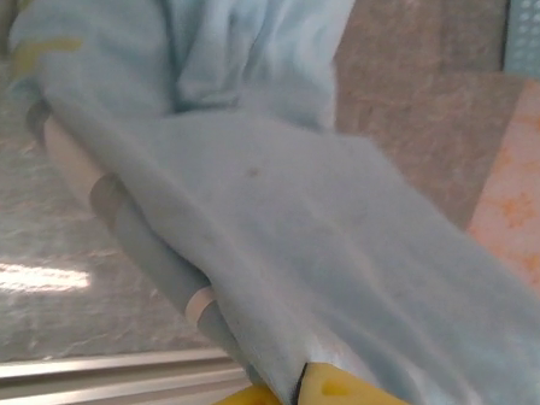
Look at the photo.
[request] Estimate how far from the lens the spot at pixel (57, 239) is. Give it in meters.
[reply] 0.261
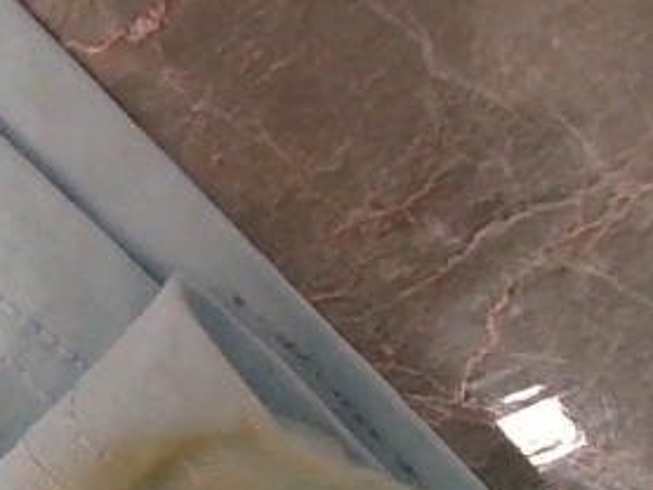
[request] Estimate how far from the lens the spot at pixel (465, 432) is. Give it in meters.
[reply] 0.104
